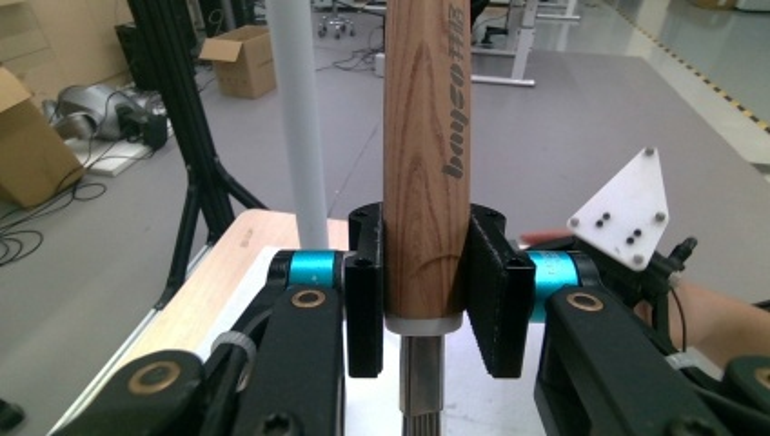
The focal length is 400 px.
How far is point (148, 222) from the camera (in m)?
1.580
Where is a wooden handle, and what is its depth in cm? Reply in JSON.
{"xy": [425, 206], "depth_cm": 8.9}
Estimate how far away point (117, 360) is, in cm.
110.8
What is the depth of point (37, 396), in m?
1.028
